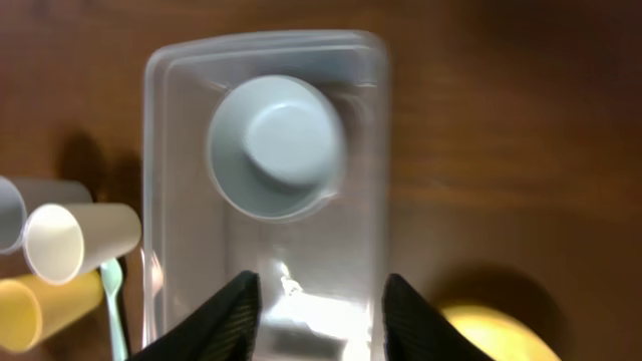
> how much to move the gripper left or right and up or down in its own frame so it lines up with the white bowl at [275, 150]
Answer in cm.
4.2cm to the left; 3.4cm down
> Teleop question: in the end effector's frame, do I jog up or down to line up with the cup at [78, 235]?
down
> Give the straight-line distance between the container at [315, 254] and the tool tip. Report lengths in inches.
9.7in
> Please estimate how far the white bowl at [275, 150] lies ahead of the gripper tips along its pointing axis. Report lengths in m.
0.223m
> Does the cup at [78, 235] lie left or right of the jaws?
left
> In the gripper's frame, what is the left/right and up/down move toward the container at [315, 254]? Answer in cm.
0.4cm to the left; 14.0cm down
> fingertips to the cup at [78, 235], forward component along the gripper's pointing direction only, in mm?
212mm
